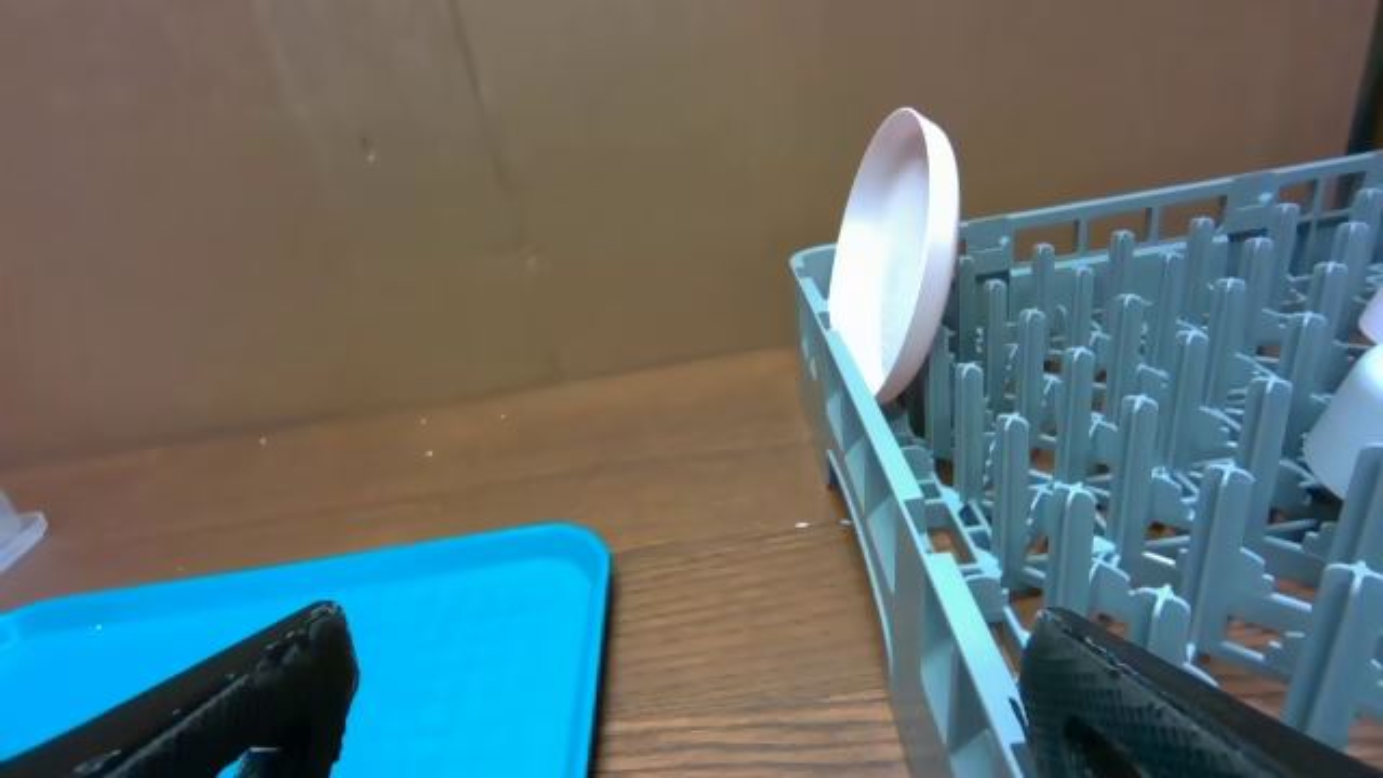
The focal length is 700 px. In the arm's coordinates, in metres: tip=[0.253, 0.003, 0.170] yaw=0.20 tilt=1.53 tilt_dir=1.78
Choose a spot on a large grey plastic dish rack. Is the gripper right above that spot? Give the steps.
Large grey plastic dish rack: pixel (1237, 355)
Going straight down, the gripper lands: below the picture
Gap right in the picture: about 0.297 m
Gap up in the picture: about 0.303 m
Picture right, in the arm's axes = (cos(yaw), sin(yaw)) = (cos(0.20), sin(0.20)) = (0.980, 0.199)
Picture up, in the arm's axes = (-sin(yaw), cos(yaw)) = (-0.199, 0.980)
Move = gap right * picture right + gap up * picture up = 0.297 * (0.980, 0.199) + 0.303 * (-0.199, 0.980) = (0.231, 0.356) m
Goal = tip + move = (0.253, 0.003) + (0.231, 0.356) = (0.484, 0.359) m
Distance to move = sqrt(0.231^2 + 0.356^2) = 0.424 m
Lined up (within 0.02 m)? 0.424 >= 0.02, so no
